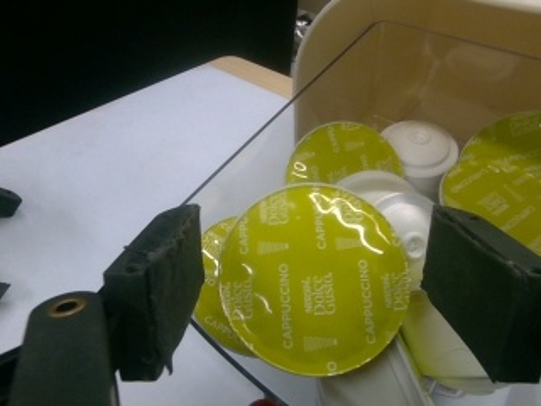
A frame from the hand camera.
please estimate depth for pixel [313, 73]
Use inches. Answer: 6.1
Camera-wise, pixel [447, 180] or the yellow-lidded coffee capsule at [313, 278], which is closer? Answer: yellow-lidded coffee capsule at [313, 278]
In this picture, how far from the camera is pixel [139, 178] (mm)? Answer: 361
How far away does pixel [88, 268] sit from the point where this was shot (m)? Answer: 0.289
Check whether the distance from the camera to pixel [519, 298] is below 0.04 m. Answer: no
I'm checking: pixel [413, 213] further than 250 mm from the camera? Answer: no
